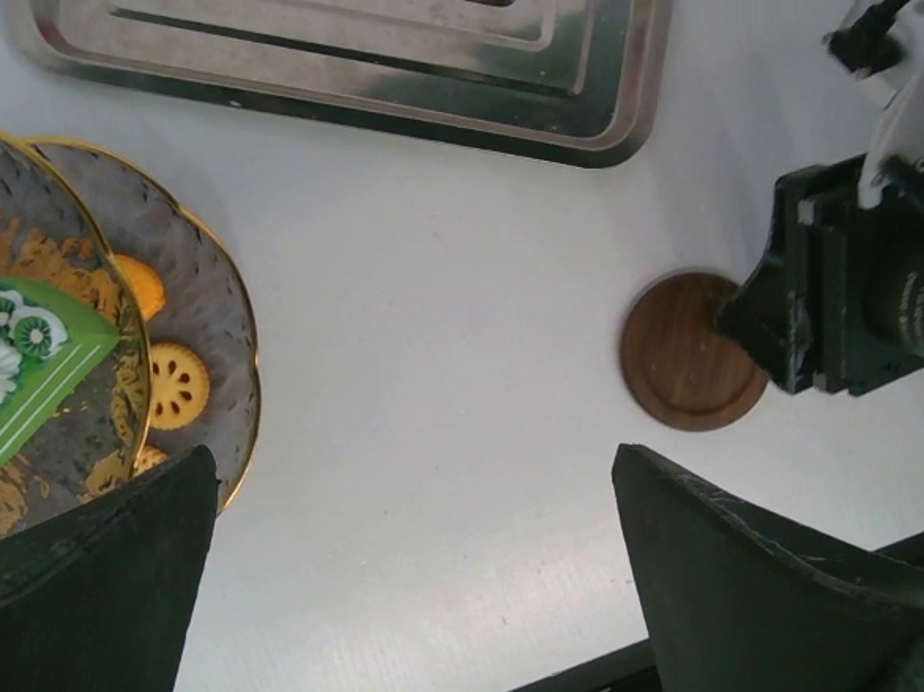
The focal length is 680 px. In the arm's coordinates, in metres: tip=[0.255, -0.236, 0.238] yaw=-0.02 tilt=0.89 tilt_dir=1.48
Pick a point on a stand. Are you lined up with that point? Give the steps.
Stand: at (224, 346)
Where the gripper would land if lowered straight down: (387, 416)
Error right in the picture: about -0.087 m
Error up in the picture: about 0.039 m
Picture right, in the arm's axes = (cos(yaw), sin(yaw)) = (cos(-0.02), sin(-0.02)) = (1.000, -0.020)
Picture up, in the arm's axes = (-sin(yaw), cos(yaw)) = (0.020, 1.000)
Move = error right * picture right + error up * picture up = -0.087 * (1.000, -0.020) + 0.039 * (0.020, 1.000) = (-0.086, 0.041) m
Goal = tip + move = (0.255, -0.236) + (-0.086, 0.041) = (0.169, -0.195) m
Distance to move = sqrt((-0.086)^2 + 0.041^2) = 0.095 m
Lined up (within 0.02 m)? 0.095 >= 0.02, so no
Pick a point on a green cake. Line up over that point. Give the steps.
Green cake: at (3, 371)
Where the gripper would land if lowered straight down: (387, 416)
Error right in the picture: about -0.128 m
Error up in the picture: about 0.023 m
Picture right, in the arm's axes = (cos(yaw), sin(yaw)) = (cos(-0.02), sin(-0.02)) = (1.000, -0.020)
Picture up, in the arm's axes = (-sin(yaw), cos(yaw)) = (0.020, 1.000)
Move = error right * picture right + error up * picture up = -0.128 * (1.000, -0.020) + 0.023 * (0.020, 1.000) = (-0.128, 0.026) m
Goal = tip + move = (0.255, -0.236) + (-0.128, 0.026) = (0.127, -0.210) m
Distance to move = sqrt((-0.128)^2 + 0.026^2) = 0.131 m
Lined up before the move (within 0.02 m)? 0.131 >= 0.02, so no
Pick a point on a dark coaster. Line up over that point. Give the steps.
Dark coaster: at (689, 350)
Where the gripper would land if lowered straight down: (387, 416)
Error right in the picture: about 0.171 m
Error up in the picture: about 0.035 m
Picture right, in the arm's axes = (cos(yaw), sin(yaw)) = (cos(-0.02), sin(-0.02)) = (1.000, -0.020)
Picture up, in the arm's axes = (-sin(yaw), cos(yaw)) = (0.020, 1.000)
Move = error right * picture right + error up * picture up = 0.171 * (1.000, -0.020) + 0.035 * (0.020, 1.000) = (0.172, 0.032) m
Goal = tip + move = (0.255, -0.236) + (0.172, 0.032) = (0.427, -0.204) m
Distance to move = sqrt(0.172^2 + 0.032^2) = 0.175 m
Lined up before the move (within 0.02 m)? 0.175 >= 0.02, so no
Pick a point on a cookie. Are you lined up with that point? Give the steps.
Cookie: at (177, 383)
Where the gripper would land if lowered straight down: (387, 416)
Error right in the picture: about -0.111 m
Error up in the picture: about 0.020 m
Picture right, in the arm's axes = (cos(yaw), sin(yaw)) = (cos(-0.02), sin(-0.02)) = (1.000, -0.020)
Picture up, in the arm's axes = (-sin(yaw), cos(yaw)) = (0.020, 1.000)
Move = error right * picture right + error up * picture up = -0.111 * (1.000, -0.020) + 0.020 * (0.020, 1.000) = (-0.111, 0.022) m
Goal = tip + move = (0.255, -0.236) + (-0.111, 0.022) = (0.144, -0.214) m
Distance to move = sqrt((-0.111)^2 + 0.022^2) = 0.113 m
Lined up (within 0.02 m)? 0.113 >= 0.02, so no
